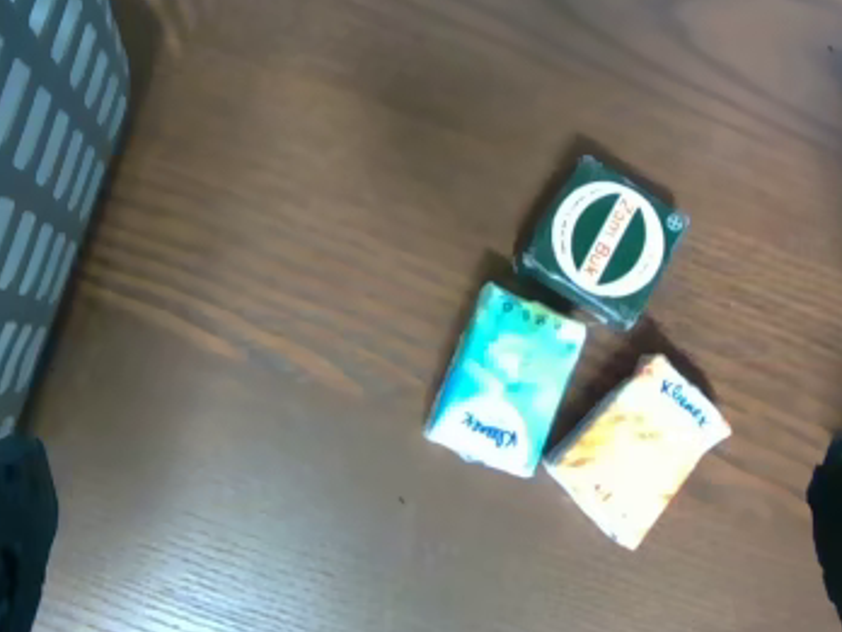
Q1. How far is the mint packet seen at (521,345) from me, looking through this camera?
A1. 0.358 m

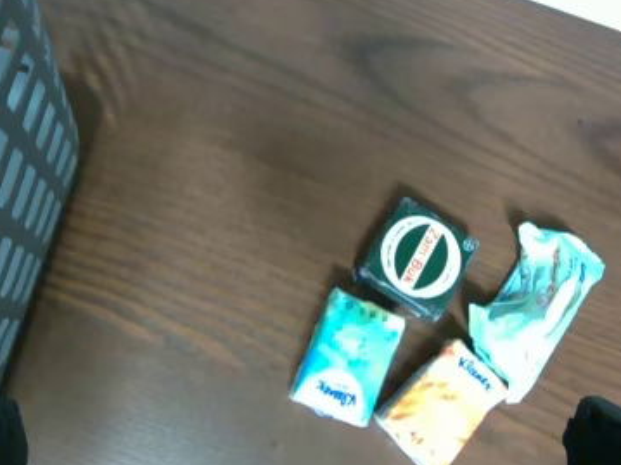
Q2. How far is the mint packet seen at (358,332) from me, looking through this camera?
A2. 0.358 m

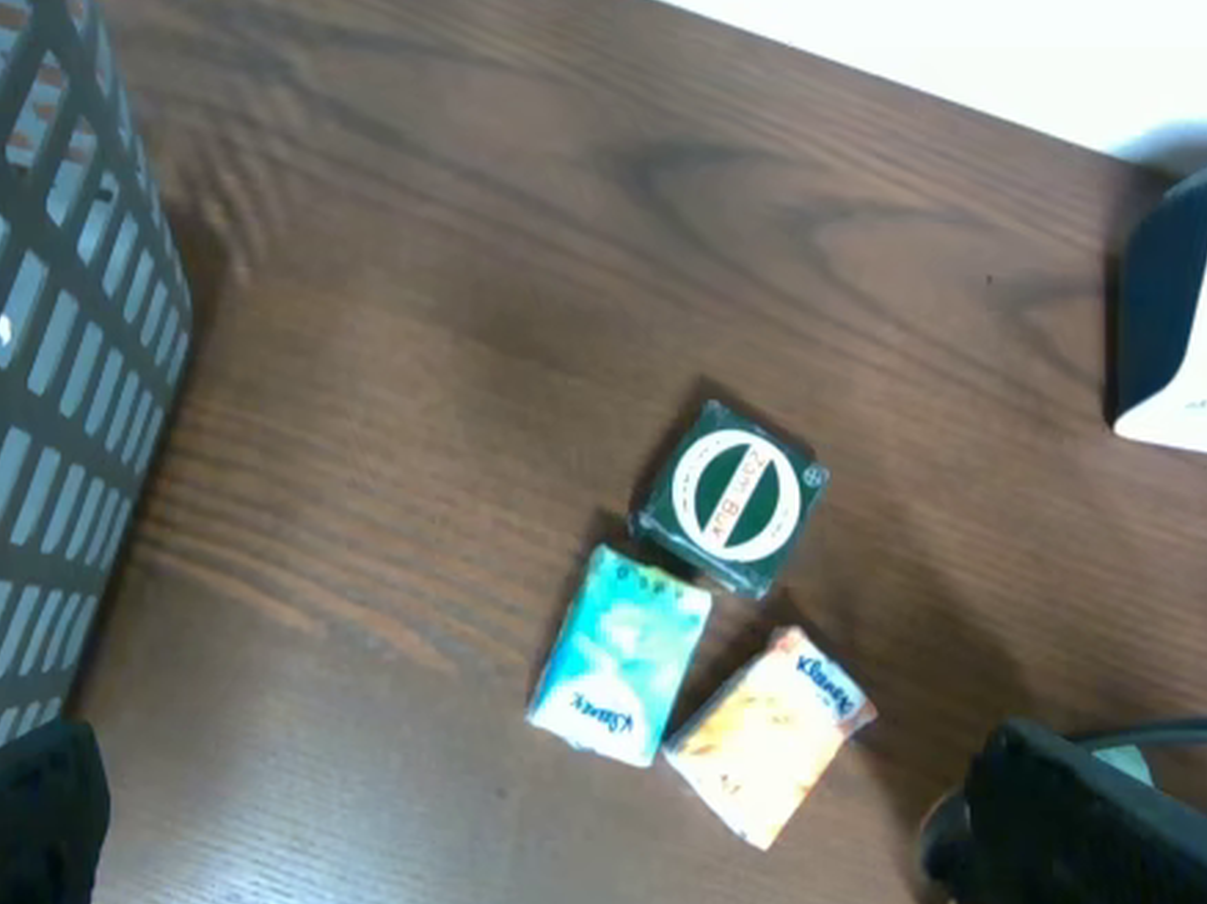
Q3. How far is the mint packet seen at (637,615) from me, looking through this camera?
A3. 0.355 m

